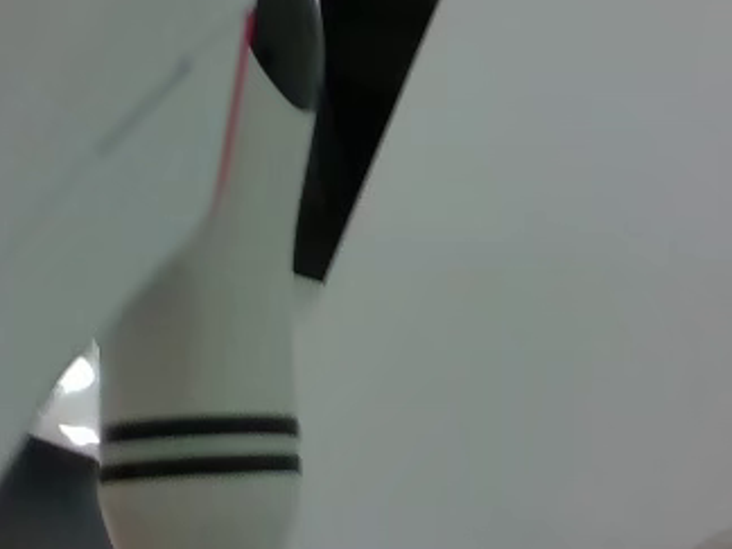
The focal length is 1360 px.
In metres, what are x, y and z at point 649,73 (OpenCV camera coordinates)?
(0.182, -0.129, 0.894)

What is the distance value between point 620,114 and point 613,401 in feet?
0.632

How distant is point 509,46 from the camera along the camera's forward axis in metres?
0.915

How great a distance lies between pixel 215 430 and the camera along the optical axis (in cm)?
44.9

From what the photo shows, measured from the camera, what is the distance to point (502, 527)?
79.3cm

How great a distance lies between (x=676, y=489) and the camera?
2.584 feet

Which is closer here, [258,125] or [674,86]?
[258,125]

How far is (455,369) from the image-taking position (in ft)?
2.734

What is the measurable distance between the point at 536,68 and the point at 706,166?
0.127 metres

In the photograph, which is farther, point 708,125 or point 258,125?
point 708,125

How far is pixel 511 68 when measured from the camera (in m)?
0.908

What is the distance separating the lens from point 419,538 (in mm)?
797

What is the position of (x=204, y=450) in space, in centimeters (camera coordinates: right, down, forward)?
(-5.3, 5.8, 44.7)

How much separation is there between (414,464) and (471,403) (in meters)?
0.051

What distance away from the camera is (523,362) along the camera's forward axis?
2.721ft

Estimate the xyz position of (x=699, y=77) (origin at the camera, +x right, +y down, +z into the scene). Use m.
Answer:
(0.211, -0.125, 0.888)

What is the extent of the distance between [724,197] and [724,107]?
0.062 metres

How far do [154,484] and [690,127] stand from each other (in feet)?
1.761

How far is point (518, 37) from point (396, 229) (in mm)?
157

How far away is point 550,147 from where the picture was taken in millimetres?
884
